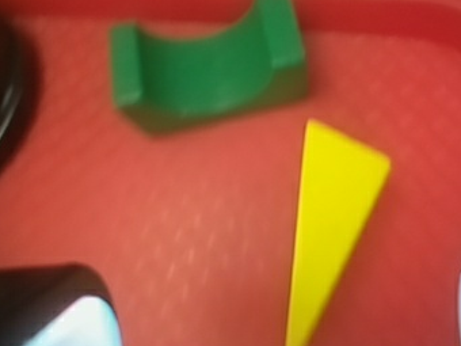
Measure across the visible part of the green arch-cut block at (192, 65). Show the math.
Real size ≈ 6.1 cm
Opposite edges: (112, 86), (301, 38)
Apparent size = sqrt((301 - 112)^2 + (86 - 38)^2) = 195 px
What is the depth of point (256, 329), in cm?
14.2
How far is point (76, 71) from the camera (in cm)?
17.9
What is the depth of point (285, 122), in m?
0.164
